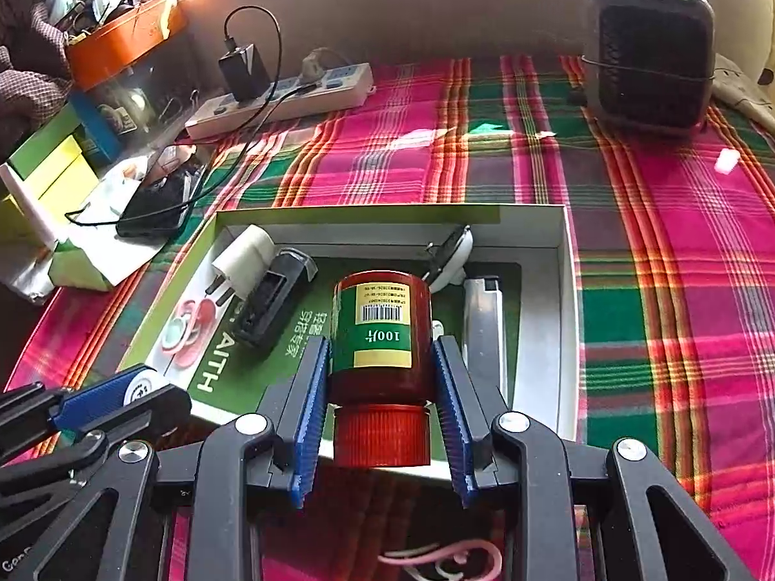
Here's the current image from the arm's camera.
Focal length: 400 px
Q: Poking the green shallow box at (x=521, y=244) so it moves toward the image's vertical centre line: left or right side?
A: Right
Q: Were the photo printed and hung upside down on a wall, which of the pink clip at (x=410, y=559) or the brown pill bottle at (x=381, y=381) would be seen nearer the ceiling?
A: The pink clip
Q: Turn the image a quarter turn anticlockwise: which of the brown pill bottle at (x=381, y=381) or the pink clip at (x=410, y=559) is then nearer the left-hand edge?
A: The brown pill bottle
